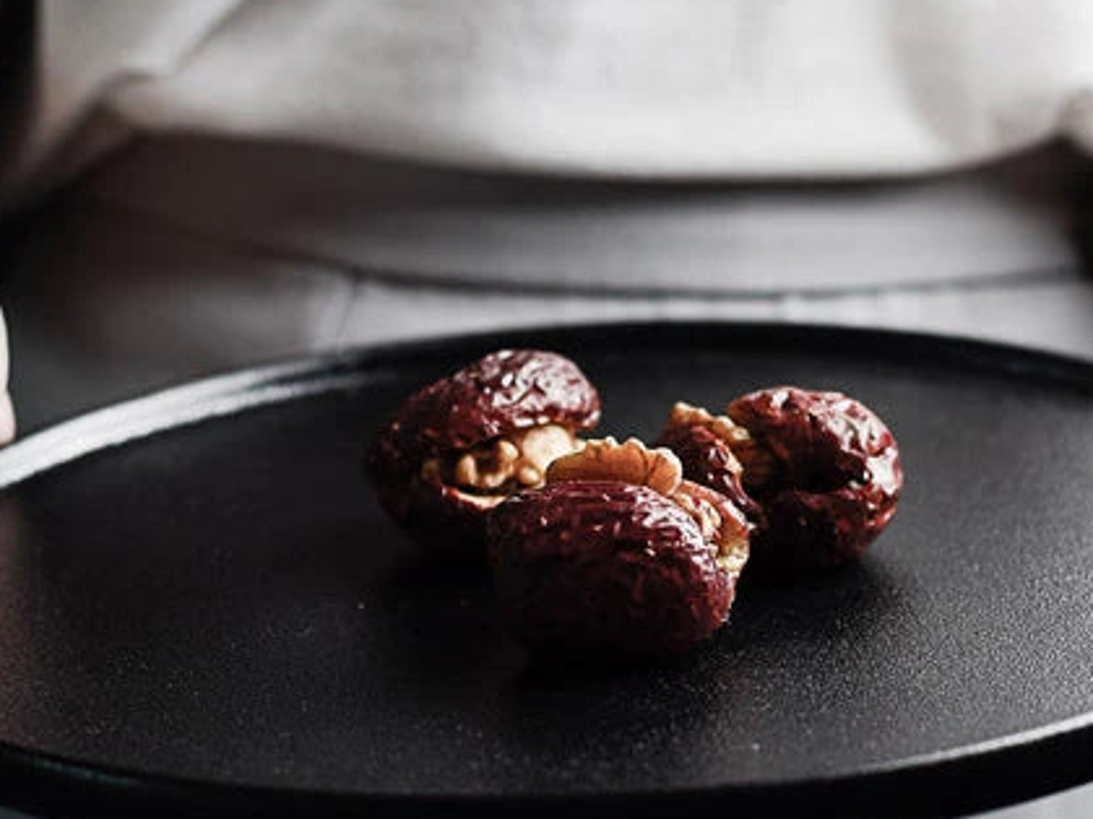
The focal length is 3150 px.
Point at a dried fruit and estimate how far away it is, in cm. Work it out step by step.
Pixel: (618, 555)
Edge pixels: (493, 562), (748, 547)
Size in the image = √((748 − 493)² + (562 − 547)²) = 255 px
Actual size ≈ 4.5 cm
Depth = focal length × actual size / size in the image = 3150 × 4.5 / 255 = 55.6 cm
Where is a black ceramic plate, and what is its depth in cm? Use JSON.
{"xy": [461, 750], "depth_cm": 52.1}
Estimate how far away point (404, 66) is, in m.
0.684
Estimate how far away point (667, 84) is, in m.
0.696
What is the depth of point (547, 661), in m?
0.555
